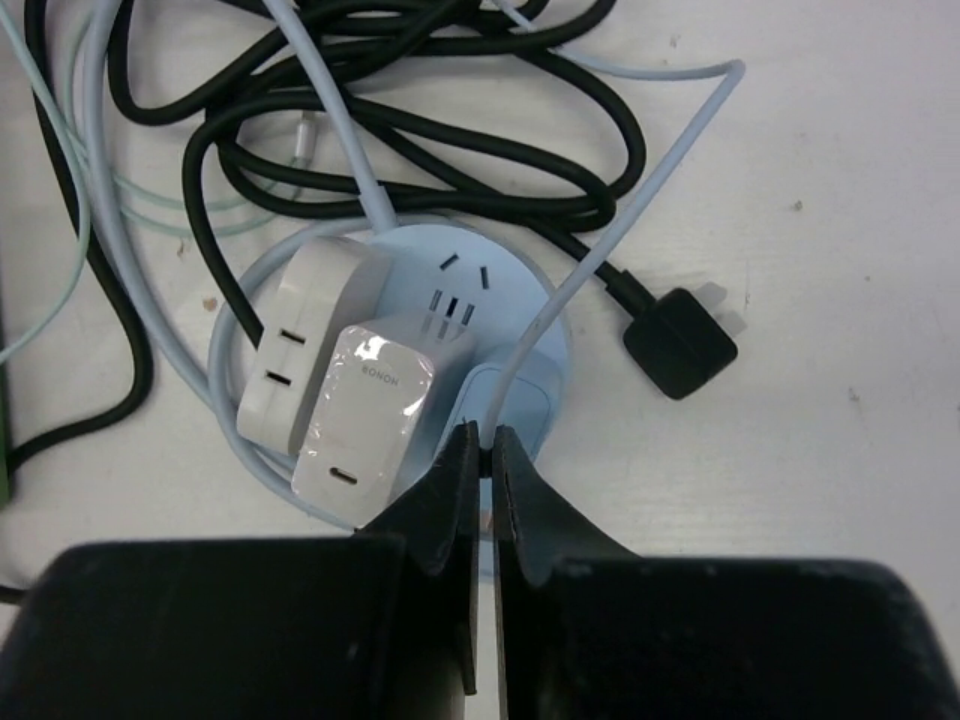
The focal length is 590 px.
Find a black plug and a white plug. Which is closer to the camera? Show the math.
Black plug: pixel (675, 341), depth ≈ 21.1 cm
White plug: pixel (335, 278), depth ≈ 16.5 cm
Comparison: 16.5 < 21.1
Closer: white plug
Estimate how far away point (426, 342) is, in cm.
16.4
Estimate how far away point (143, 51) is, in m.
0.24
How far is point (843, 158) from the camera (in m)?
0.23
